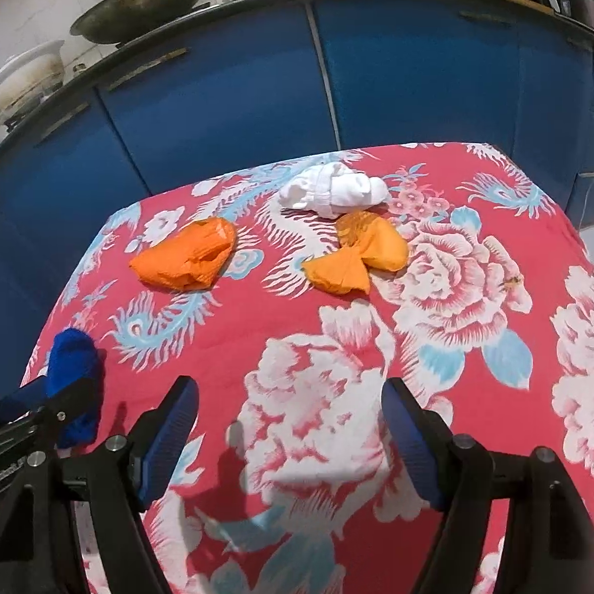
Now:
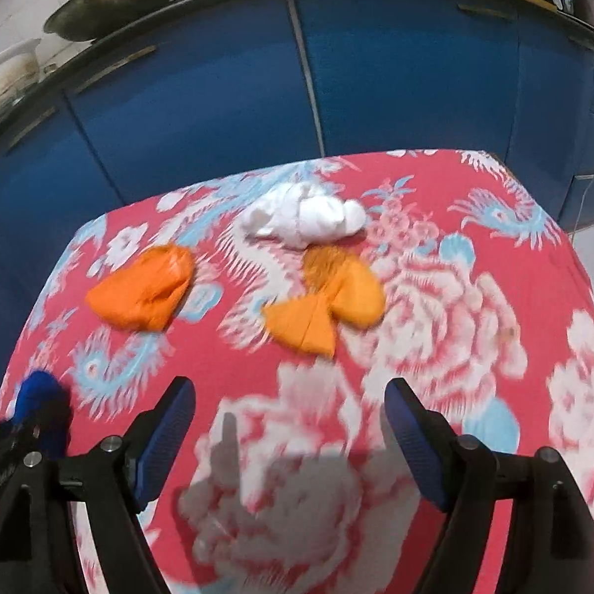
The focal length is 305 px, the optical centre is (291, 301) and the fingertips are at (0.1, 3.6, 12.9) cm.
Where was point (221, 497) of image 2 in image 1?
[269, 426]
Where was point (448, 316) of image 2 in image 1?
[462, 267]
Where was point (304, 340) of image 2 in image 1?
[342, 284]
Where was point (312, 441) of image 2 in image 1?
[353, 366]
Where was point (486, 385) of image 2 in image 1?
[499, 319]
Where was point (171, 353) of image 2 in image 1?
[218, 306]
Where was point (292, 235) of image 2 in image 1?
[325, 207]
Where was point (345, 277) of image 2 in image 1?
[375, 233]
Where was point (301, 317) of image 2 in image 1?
[338, 266]
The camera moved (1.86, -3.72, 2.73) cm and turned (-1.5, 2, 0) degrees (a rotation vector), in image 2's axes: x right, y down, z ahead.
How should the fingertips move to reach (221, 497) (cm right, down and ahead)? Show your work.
Match in image 1: (269, 426)
Lens distortion: too large to triangulate
Estimated depth ~ 13.0 cm
Right of the camera ~ -3.6 cm
Down from the camera ~ 10.1 cm
From the fingertips = (right, down, depth) - fingertips = (-3.6, 10.1, 13.0) - (0.1, 3.6, 12.9) = (-3.7, 6.5, 0.1) cm
Between the fingers? no
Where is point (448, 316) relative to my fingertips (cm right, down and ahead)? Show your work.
Match in image 1: (462, 267)
Lens distortion: too large to triangulate
Estimated depth ~ 16.1 cm
Right of the camera ~ 9.2 cm
Down from the camera ~ 0.9 cm
From the fingertips = (right, down, depth) - fingertips = (9.2, 0.9, 16.1) - (0.1, 3.6, 12.9) = (9.1, -2.7, 3.2) cm
Between the fingers? no
